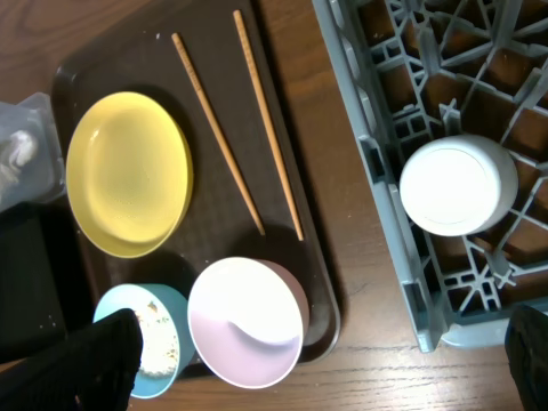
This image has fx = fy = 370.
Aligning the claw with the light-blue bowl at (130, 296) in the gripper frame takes 21.1 cm to the left and 19.6 cm down.
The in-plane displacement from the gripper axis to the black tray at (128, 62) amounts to 22.2 cm to the left and 4.3 cm up.
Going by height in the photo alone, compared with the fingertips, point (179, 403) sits lower.
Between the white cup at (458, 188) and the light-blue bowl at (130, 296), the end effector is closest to the white cup.
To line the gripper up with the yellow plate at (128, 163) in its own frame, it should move 22.2 cm to the left and 6.6 cm down.
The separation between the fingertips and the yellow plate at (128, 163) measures 41.1 cm.
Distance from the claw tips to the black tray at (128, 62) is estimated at 44.6 cm.
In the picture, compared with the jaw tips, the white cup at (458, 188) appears higher.
